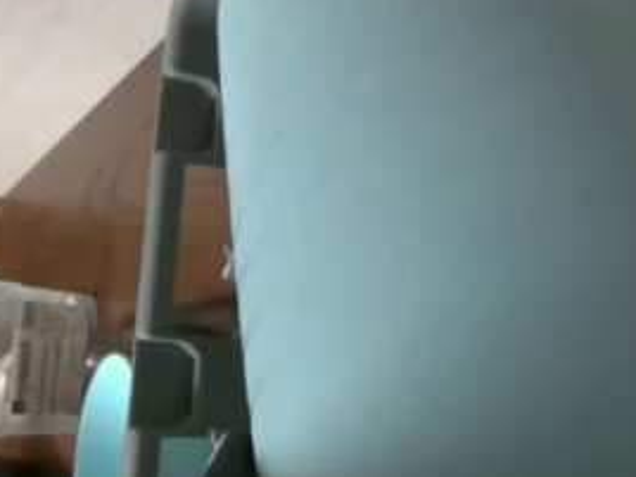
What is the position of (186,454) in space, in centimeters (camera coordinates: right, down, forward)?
(-4.5, 7.3, 26.2)

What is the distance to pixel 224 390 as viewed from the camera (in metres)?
0.272

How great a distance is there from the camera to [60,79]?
0.701 metres

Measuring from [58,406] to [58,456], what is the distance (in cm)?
10.7

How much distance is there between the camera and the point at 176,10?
277 millimetres

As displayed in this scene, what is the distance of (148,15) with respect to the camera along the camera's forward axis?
0.571 meters

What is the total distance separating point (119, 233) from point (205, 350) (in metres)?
0.387

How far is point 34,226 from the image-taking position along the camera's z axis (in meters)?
0.947

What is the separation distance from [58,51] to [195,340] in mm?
455

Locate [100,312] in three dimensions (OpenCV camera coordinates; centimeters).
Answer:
(-18.5, 6.2, 65.0)

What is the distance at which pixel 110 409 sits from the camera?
466mm

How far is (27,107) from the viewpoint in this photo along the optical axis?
2.558ft

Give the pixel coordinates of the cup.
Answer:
(549,195)

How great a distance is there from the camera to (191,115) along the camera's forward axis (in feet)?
0.918
